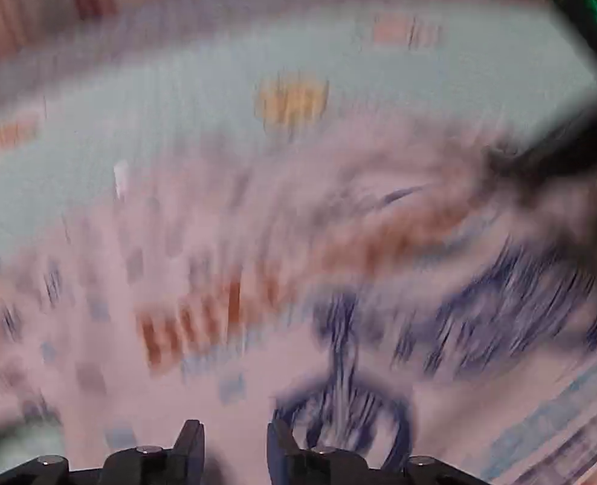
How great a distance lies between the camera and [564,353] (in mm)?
196

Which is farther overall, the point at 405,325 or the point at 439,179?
the point at 439,179

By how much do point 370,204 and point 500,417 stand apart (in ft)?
0.58

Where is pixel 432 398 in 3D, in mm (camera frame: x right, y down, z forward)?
(62, 66, 187)

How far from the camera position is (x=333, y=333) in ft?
0.73

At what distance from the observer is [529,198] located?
0.29 m

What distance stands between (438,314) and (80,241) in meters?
0.27

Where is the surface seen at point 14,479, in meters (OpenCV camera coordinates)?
(-0.057, 0.046, 0.069)

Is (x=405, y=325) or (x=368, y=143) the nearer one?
(x=405, y=325)

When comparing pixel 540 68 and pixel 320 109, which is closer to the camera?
pixel 320 109

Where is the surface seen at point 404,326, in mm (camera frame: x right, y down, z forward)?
(54, 41, 221)

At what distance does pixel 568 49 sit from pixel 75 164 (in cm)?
84.9

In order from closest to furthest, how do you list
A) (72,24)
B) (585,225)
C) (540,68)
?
(585,225) → (540,68) → (72,24)

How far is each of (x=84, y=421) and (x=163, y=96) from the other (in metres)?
0.55

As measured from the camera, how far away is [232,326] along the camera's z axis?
234 millimetres

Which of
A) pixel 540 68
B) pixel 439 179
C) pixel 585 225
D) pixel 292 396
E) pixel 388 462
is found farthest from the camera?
pixel 540 68

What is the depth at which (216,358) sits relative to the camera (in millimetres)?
218

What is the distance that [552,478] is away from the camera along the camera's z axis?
147 millimetres

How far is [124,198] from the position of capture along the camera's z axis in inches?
14.89

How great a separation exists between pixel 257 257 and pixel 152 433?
0.427 feet

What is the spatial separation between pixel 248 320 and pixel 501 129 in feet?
1.06

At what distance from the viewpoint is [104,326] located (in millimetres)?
246

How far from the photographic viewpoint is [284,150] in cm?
40.3
